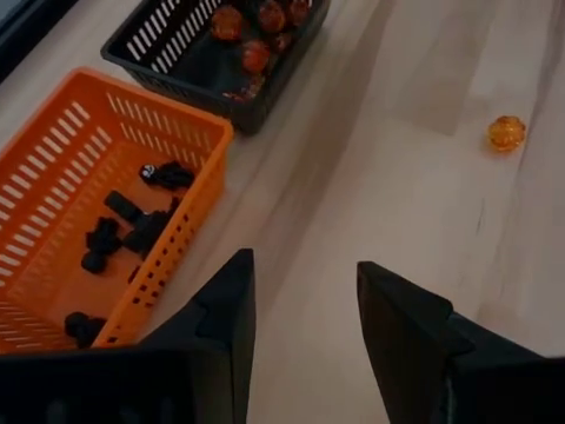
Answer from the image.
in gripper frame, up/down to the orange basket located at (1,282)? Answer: Down 5.9 cm.
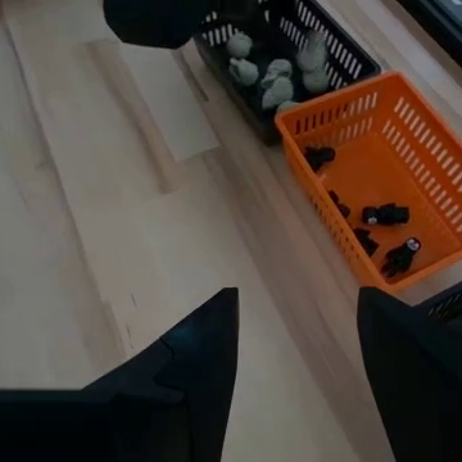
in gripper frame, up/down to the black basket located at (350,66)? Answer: Up 6.5 cm.
